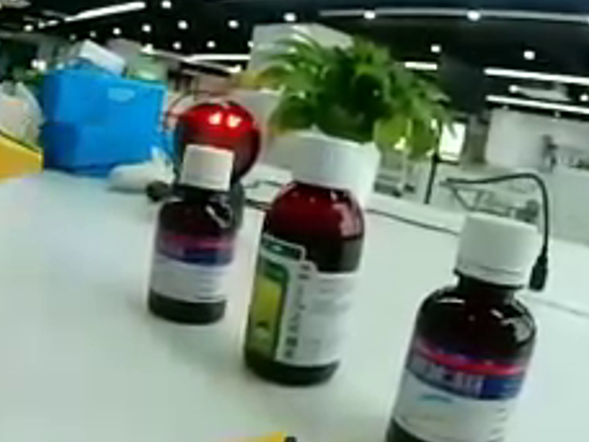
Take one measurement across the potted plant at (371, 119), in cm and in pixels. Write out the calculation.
True size ≈ 33.6 cm
Endpoints: (279, 50), (422, 157)
Size in pixels = sqrt((422 - 279)^2 + (157 - 50)^2) = 179 px
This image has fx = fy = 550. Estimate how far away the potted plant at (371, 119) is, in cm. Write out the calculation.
Distance = focal length * true size / size in pixels = 550 * 33.6 / 179 = 103.2 cm
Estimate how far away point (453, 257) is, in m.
0.652
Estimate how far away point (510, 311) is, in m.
0.185
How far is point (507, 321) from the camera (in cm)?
18.2
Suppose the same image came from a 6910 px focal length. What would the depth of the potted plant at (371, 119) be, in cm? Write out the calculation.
Distance = focal length * true size / size in pixels = 6910 * 33.6 / 179 = 1297.1 cm
